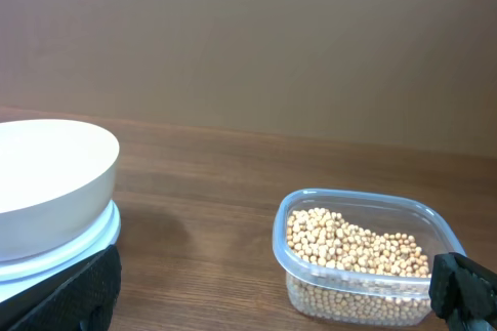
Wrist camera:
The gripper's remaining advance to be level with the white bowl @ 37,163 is 24 cm.
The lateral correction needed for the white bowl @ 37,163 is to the left.
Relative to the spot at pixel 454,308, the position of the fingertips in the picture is higher.
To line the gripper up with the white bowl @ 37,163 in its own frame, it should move 26 cm to the left and 9 cm down.
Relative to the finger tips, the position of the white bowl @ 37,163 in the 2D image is higher.
